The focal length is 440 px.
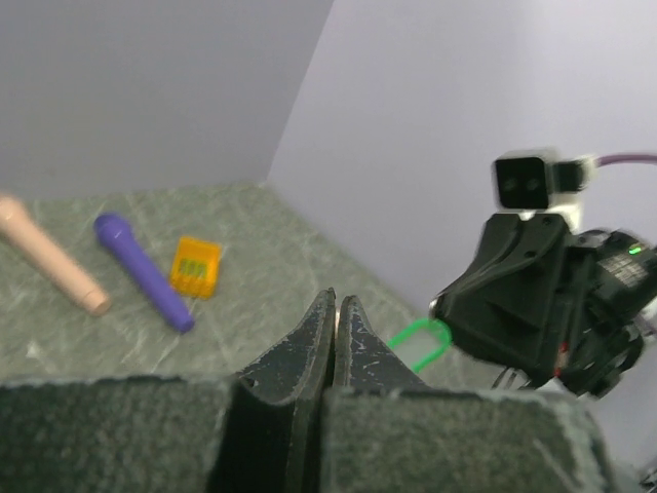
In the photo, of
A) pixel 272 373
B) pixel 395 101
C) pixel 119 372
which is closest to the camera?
pixel 272 373

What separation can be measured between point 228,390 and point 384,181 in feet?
2.982

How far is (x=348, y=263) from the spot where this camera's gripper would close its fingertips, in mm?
802

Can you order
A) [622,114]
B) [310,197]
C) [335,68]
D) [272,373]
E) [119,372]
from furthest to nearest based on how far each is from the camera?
[310,197] > [335,68] > [622,114] > [119,372] > [272,373]

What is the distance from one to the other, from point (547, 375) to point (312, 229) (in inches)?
30.98

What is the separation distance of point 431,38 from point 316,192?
16.13 inches

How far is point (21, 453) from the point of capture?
3.4 cm

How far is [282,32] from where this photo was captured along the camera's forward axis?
872 millimetres

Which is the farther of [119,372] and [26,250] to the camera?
[26,250]

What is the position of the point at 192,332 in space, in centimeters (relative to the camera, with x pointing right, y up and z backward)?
(-18.5, -11.8, -62.1)

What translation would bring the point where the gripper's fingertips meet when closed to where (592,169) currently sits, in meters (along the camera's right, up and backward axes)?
(0.187, 0.074, -0.157)

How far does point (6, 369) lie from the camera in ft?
1.574

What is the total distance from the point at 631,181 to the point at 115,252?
0.796 meters

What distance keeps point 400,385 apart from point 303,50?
0.973 metres

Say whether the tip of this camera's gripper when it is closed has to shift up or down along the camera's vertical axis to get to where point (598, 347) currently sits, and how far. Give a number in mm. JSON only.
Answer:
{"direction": "down", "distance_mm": 62}

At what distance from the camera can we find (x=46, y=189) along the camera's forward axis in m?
0.722

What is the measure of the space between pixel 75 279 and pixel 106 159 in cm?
26.9

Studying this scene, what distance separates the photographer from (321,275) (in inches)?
34.14

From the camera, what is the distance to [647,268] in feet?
1.019

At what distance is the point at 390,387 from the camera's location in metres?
0.075

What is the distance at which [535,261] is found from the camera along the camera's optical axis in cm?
25.2

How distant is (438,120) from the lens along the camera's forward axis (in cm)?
83.7

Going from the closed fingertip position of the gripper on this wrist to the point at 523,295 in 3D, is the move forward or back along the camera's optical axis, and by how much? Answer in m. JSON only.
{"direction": "forward", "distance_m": 0.112}

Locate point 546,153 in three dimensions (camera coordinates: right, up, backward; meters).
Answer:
(0.157, 0.067, -0.307)

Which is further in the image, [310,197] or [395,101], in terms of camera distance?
[310,197]

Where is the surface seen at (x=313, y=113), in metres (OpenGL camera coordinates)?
(-0.031, 0.299, -1.003)

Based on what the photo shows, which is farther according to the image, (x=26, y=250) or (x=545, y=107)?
(x=545, y=107)
